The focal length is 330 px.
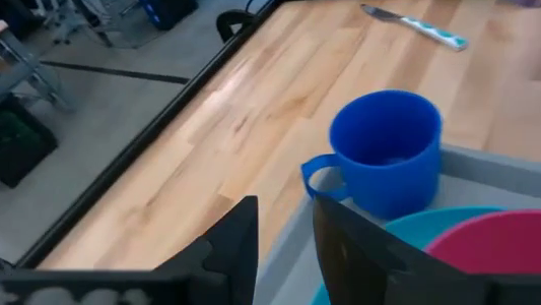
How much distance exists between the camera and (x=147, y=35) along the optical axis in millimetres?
3544

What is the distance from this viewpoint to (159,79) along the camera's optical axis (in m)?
2.73

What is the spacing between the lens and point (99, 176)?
505 millimetres

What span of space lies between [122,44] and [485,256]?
406.2cm

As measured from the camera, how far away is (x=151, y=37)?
11.470 ft

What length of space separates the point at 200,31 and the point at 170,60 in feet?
1.49

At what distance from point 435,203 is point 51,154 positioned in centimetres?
293.8

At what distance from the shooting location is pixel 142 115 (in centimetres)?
243.3

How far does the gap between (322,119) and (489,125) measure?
18.5 centimetres

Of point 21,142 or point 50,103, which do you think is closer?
point 21,142

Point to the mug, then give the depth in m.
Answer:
[385,155], 0.335 m

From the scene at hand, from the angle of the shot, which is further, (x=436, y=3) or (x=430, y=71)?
(x=436, y=3)

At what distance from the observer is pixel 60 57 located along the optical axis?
4.19m

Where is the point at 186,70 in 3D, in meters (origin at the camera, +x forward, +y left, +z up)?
(2.668, 0.693, 0.669)

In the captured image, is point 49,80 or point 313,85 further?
point 49,80

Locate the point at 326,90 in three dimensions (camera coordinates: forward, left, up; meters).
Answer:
(0.478, -0.080, 0.089)

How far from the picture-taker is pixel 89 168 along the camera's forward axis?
2.21 m

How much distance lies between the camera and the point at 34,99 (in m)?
2.92
